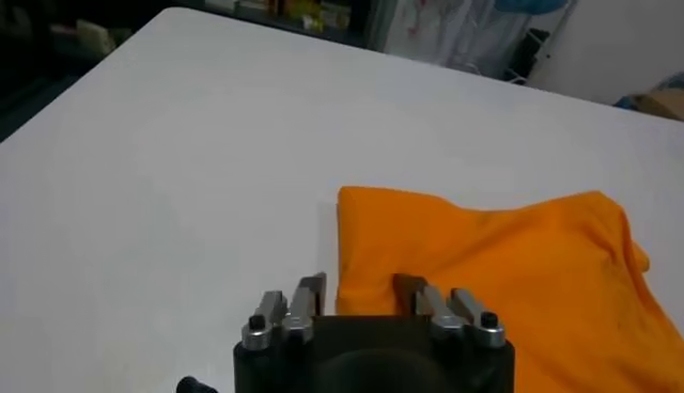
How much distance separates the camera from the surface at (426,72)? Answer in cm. 56.2
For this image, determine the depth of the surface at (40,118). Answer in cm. 28.8
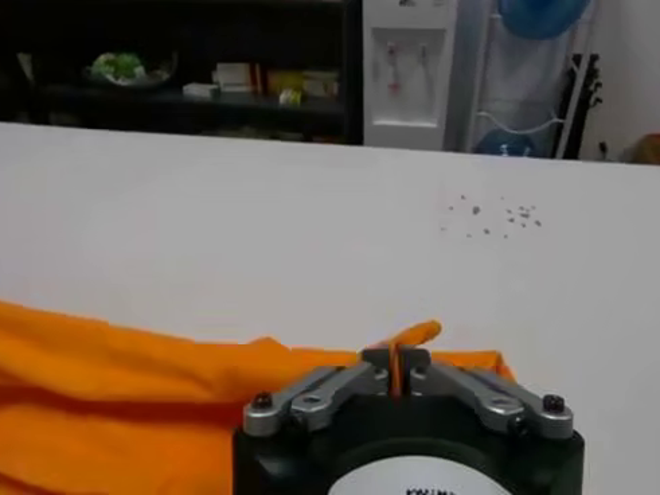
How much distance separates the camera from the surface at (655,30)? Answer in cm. 151.3
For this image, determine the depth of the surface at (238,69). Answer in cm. 189.5
